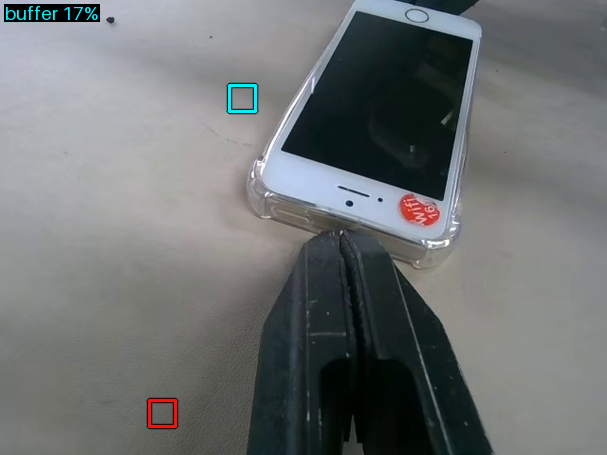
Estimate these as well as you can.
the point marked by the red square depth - 3.2 inches
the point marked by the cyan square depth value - 5.5 inches
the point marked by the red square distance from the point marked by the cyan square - 4.2 inches
